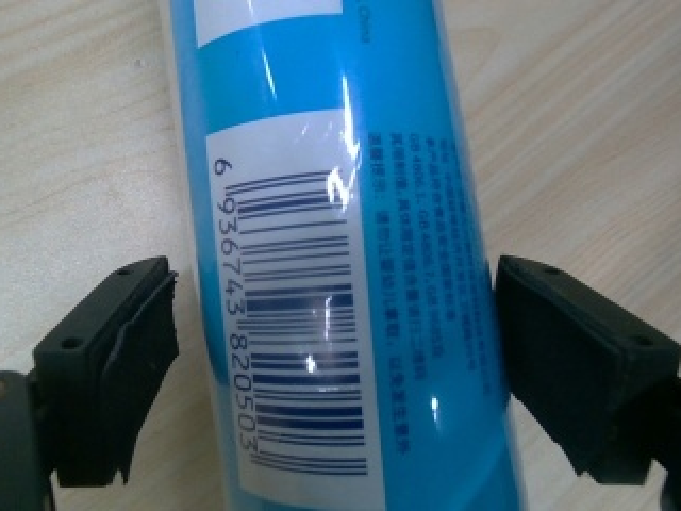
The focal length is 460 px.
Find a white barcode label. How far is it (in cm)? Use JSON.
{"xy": [281, 158], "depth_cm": 7.2}
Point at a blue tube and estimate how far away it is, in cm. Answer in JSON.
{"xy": [360, 394], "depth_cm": 6.9}
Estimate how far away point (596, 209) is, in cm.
15.2
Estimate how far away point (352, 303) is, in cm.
7.0
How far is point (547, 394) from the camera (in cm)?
7.6
